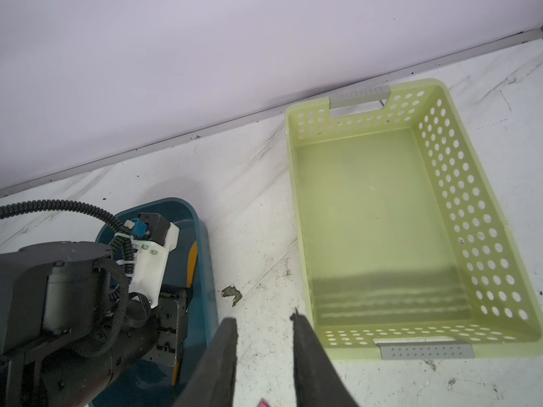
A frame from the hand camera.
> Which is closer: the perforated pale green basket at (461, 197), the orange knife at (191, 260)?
the perforated pale green basket
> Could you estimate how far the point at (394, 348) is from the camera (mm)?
around 227 millimetres
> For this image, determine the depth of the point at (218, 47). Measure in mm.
around 326 millimetres
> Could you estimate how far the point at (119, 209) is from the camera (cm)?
around 41.3 centimetres
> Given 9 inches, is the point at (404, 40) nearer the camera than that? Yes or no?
no
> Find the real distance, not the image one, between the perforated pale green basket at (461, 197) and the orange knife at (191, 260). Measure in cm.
around 37.5 centimetres
